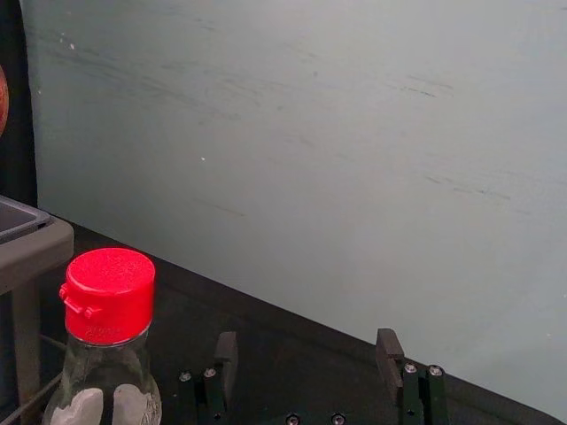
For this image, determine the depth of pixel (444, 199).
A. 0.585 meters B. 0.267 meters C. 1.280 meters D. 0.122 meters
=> A. 0.585 meters
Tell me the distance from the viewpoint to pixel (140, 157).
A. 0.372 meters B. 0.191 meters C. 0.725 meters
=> C. 0.725 meters
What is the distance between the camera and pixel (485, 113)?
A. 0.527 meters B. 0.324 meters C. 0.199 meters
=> A. 0.527 meters
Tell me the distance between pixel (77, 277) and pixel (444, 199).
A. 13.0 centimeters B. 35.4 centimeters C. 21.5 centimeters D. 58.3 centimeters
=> D. 58.3 centimeters
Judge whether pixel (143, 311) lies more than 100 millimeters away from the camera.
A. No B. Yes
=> B. Yes
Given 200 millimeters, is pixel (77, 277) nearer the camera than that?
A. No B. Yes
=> B. Yes
